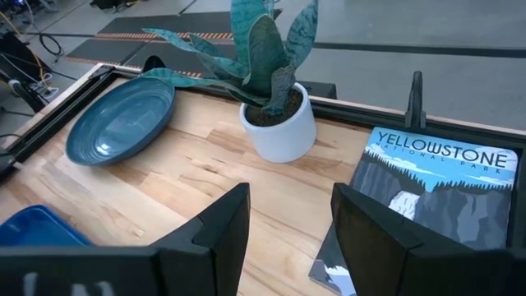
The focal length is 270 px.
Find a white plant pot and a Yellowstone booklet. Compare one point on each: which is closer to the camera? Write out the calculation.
White plant pot: pixel (283, 140), depth ≈ 35.9 cm
Yellowstone booklet: pixel (440, 179), depth ≈ 30.9 cm
Comparison: 30.9 < 35.9
Closer: Yellowstone booklet
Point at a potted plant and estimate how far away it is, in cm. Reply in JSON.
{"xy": [261, 75], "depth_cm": 27.4}
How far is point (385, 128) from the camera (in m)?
0.370
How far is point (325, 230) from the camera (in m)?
0.319
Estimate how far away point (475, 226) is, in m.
0.270
